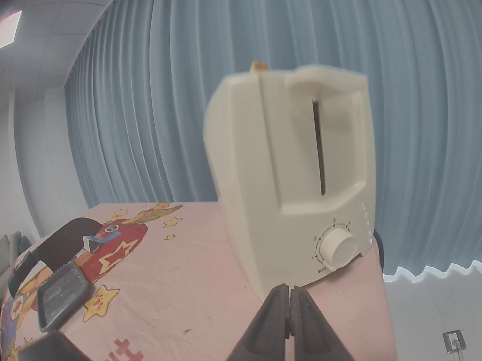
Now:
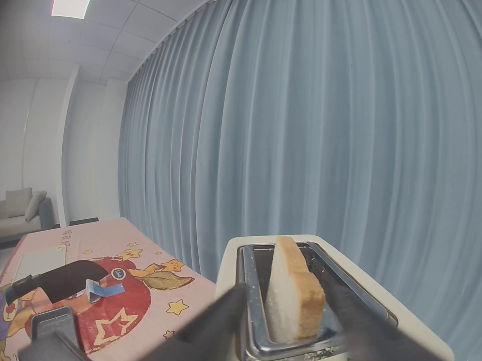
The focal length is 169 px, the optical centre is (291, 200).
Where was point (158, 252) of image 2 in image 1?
[143, 205]
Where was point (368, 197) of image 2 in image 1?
hidden
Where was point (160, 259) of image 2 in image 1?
[147, 207]
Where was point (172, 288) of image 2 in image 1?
[164, 215]
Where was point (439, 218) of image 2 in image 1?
[391, 126]
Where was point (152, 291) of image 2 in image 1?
[147, 222]
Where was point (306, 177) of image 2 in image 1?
hidden
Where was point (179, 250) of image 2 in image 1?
hidden
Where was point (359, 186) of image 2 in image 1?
hidden
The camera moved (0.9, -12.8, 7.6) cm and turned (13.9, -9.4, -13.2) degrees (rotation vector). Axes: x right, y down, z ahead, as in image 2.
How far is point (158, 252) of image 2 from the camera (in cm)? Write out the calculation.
Match in image 1: (143, 205)
Lens distortion: too large to triangulate
Estimated depth: about 42.3 cm
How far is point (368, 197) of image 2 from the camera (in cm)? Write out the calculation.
Match in image 1: hidden, so can't triangulate
Estimated depth: about 62.3 cm
